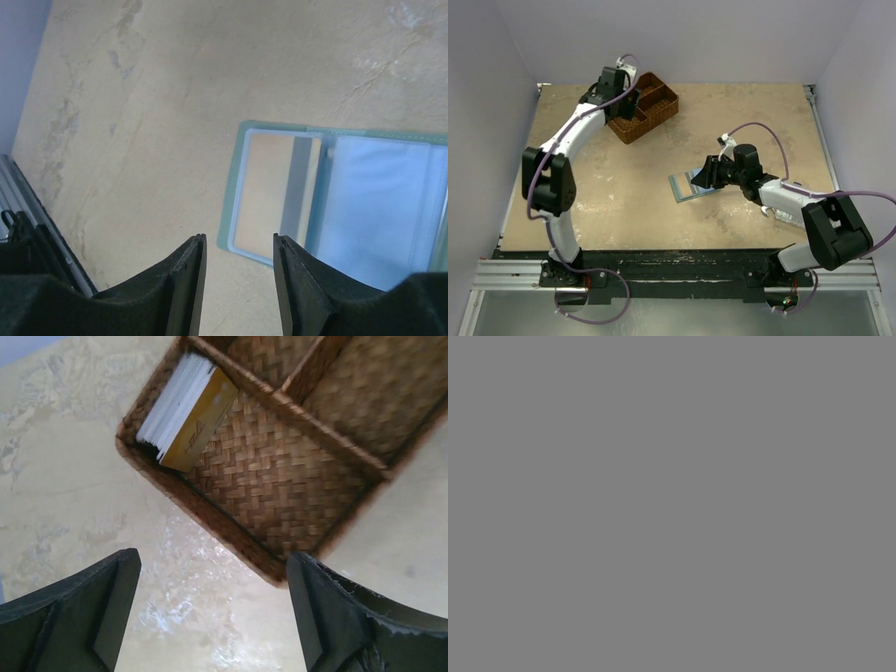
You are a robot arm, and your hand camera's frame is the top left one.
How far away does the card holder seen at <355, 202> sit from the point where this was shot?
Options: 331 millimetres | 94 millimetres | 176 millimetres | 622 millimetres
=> 176 millimetres
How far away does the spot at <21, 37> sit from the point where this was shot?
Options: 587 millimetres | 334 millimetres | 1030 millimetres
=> 587 millimetres
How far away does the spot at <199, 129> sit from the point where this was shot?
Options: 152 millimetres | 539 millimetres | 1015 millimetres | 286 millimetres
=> 286 millimetres
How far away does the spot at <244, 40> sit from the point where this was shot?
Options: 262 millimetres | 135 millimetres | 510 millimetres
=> 262 millimetres
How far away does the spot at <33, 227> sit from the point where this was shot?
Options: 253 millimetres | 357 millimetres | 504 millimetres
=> 504 millimetres
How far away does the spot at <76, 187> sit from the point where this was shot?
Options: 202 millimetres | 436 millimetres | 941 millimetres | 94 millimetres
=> 436 millimetres
